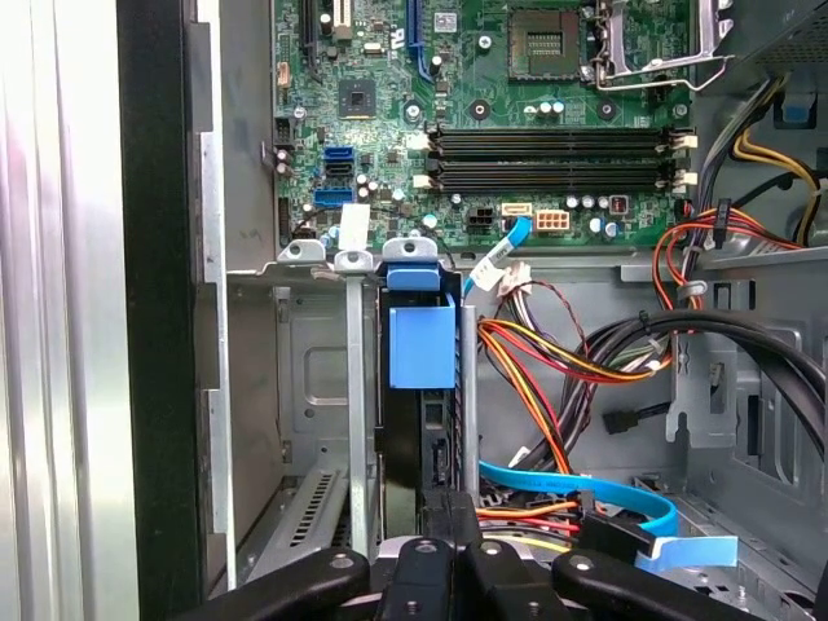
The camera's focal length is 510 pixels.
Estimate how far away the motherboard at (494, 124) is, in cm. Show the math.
Actual size ≈ 24.5 cm
Opposite edges: (274, 124), (690, 124)
Apparent size = 690 - 274 = 416 px
Depth = focal length · actual size / apparent size = 510 · 24.5 / 416 = 30.0 cm
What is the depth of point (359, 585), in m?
0.102
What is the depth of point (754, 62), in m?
0.270
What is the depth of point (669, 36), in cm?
30.0
